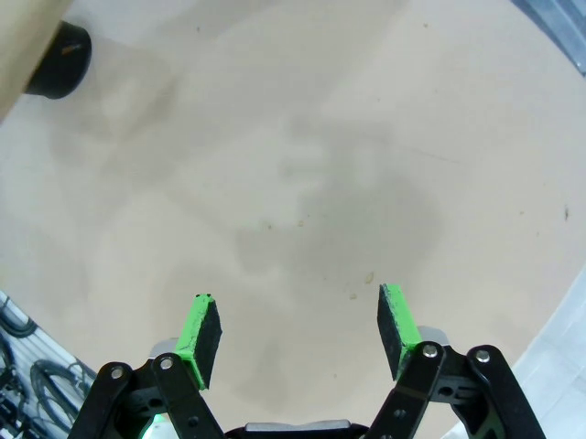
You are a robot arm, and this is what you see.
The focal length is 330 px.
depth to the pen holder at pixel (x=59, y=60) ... 21.3 cm
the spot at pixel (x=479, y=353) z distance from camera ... 8.7 cm
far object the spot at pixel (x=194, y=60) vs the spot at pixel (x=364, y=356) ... the spot at pixel (x=364, y=356)
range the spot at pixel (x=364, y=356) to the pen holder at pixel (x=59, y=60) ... 40.4 cm
